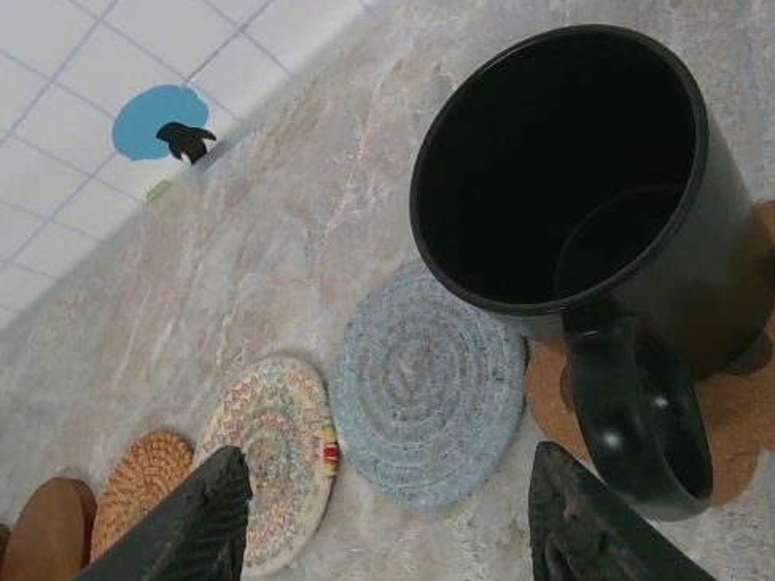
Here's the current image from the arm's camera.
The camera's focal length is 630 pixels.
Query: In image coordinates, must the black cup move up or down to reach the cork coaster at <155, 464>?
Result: down
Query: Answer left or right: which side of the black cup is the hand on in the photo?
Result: left
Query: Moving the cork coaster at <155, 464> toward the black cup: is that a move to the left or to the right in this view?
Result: right
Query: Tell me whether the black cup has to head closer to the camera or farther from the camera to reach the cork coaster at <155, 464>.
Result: farther
